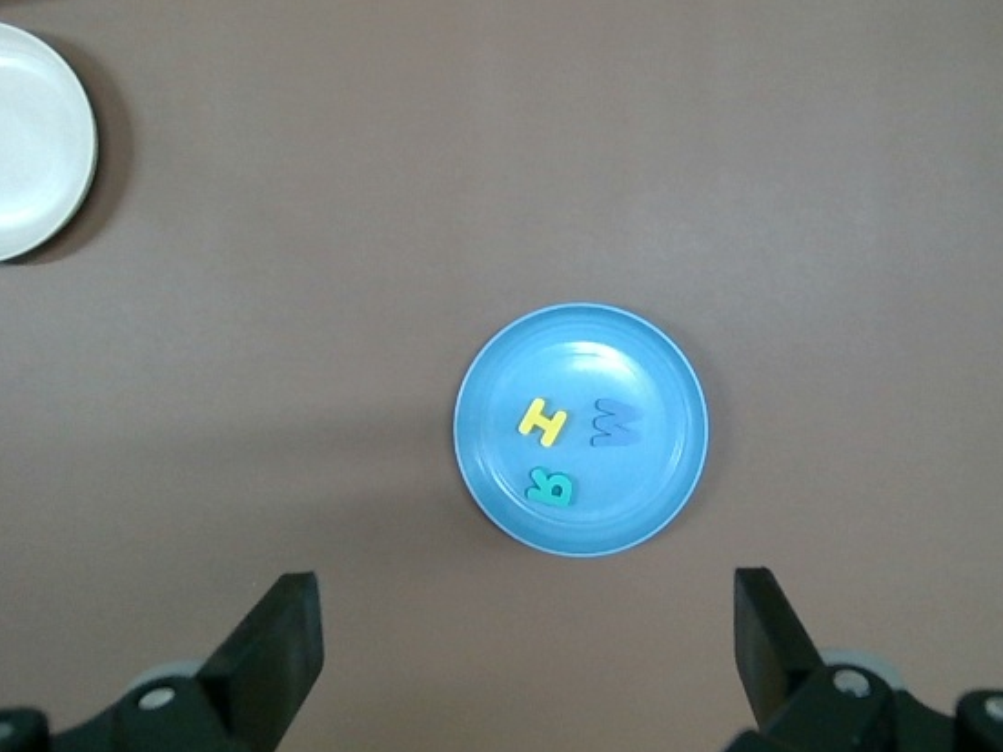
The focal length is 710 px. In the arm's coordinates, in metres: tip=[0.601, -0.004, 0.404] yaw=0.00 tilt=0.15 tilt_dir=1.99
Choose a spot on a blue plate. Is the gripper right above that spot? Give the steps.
Blue plate: at (581, 421)
Where the gripper would land: (588, 406)
Error right in the picture ≈ -0.006 m
Error up in the picture ≈ -0.012 m
Picture right, in the arm's axes = (cos(yaw), sin(yaw)) = (cos(0.00), sin(0.00)) = (1.000, 0.000)
Picture up, in the arm's axes = (-sin(yaw), cos(yaw)) = (0.000, 1.000)
Move = error right × picture right + error up × picture up = -0.006 × (1.000, 0.000) + (-0.012) × (0.000, 1.000) = (-0.006, -0.012) m
Target = tip + move = (0.601, -0.004) + (-0.006, -0.012) = (0.595, -0.016) m
Length of the move = √((-0.006)² + (-0.012)²) = 0.013 m
Lined up (within 0.02 m)? 0.013 < 0.02, so yes
